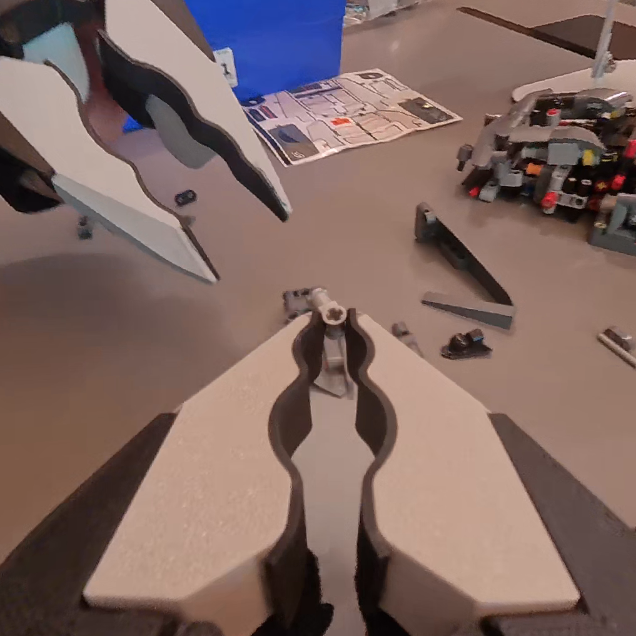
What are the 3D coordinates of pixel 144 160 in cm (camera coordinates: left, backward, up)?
(13.7, -42.0, 12.2)

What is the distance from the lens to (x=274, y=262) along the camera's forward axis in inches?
12.18

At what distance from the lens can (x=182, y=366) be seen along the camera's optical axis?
9.90 inches

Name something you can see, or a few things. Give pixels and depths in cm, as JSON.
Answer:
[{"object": "blue bin", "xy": [260, 4], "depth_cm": 44.6}]

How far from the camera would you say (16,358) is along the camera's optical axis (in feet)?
0.861

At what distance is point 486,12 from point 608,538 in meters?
0.744

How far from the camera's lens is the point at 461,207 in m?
0.341

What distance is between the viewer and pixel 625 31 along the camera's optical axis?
582 mm

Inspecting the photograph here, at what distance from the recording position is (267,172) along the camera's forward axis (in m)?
0.214

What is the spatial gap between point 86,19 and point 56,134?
5.5 cm

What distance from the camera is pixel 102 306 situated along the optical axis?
0.946ft

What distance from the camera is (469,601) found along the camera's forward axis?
60 mm

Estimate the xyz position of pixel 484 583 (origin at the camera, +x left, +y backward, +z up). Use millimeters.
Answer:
(-22, -62, -35)

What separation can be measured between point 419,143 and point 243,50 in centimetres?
17.8
